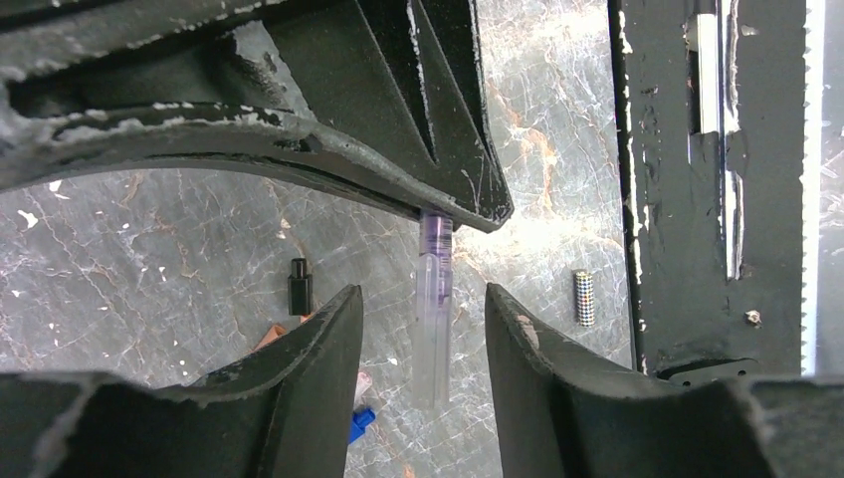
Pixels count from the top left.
| TCP lateral offset to the small metal spring at 584,288 | Right: 10.1 centimeters |
| the small metal spring at 584,288 along-axis offset from the jaw tips | 6.8 centimeters |
